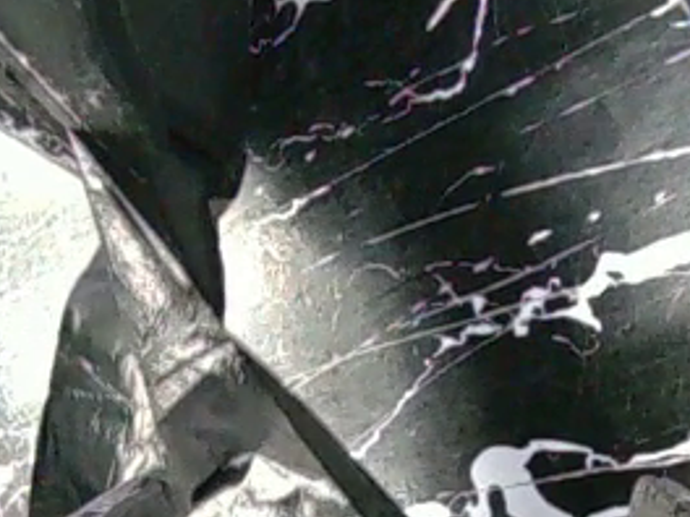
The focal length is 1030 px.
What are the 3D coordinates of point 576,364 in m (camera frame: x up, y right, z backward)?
(-0.021, 0.046, -0.198)

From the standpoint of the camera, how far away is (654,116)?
0.188m

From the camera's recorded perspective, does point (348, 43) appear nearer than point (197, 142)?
No

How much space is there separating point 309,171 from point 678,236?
0.089 metres

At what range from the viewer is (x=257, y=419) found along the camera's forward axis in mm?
146

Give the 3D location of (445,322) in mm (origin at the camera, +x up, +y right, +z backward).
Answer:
(-14, 22, -217)

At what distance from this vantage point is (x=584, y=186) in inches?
7.75

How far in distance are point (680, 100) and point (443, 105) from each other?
0.051m

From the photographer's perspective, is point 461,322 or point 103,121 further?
point 461,322

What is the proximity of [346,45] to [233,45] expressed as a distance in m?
0.051

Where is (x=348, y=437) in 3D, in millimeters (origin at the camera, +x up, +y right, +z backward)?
(-41, 1, -233)

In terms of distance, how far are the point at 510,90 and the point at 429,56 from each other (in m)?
0.021

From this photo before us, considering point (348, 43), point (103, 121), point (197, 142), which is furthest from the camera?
point (348, 43)

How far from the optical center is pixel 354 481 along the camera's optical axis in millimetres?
148

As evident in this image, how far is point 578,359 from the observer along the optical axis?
0.198m

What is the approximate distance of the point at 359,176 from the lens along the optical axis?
0.230 meters

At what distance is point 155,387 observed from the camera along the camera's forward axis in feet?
0.488

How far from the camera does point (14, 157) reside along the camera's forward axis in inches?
12.10

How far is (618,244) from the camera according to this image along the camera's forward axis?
0.632ft

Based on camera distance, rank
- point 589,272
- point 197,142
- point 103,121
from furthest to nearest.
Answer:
1. point 589,272
2. point 197,142
3. point 103,121

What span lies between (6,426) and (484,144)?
0.183 m

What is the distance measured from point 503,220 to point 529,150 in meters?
0.015

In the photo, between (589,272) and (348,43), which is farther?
(348,43)
